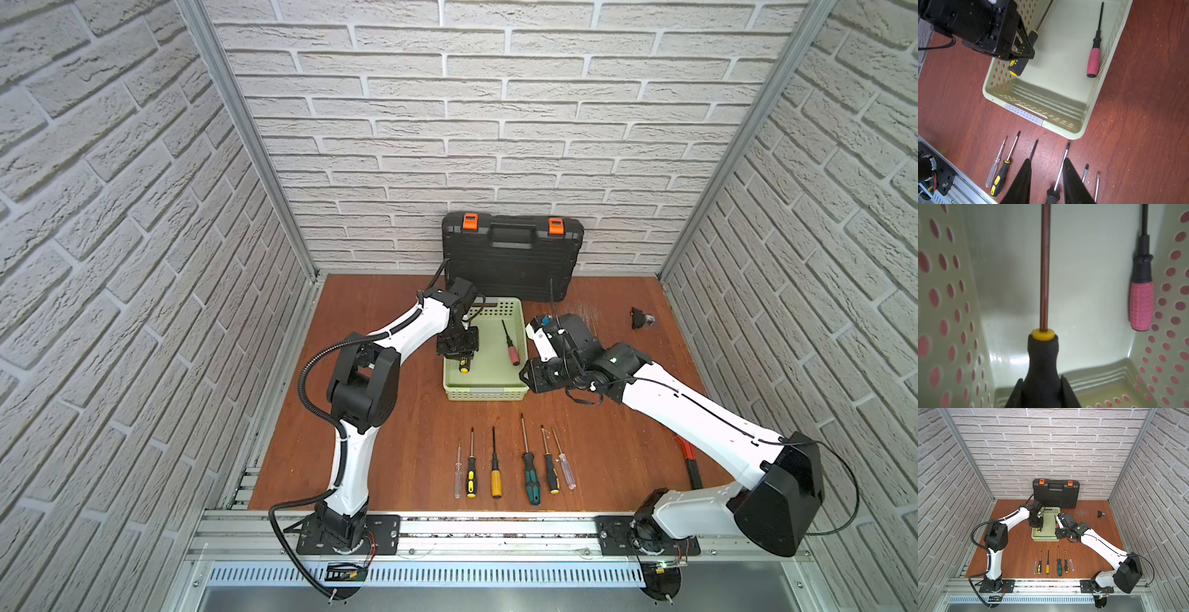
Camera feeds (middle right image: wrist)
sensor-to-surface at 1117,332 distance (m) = 0.174
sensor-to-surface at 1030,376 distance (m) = 0.073
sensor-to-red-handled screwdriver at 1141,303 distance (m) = 0.146
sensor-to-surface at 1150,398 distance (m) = 0.168
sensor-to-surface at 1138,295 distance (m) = 0.145
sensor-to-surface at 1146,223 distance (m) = 0.129
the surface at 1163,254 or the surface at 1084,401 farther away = surface at 1084,401
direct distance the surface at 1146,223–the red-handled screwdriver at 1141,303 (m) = 0.074
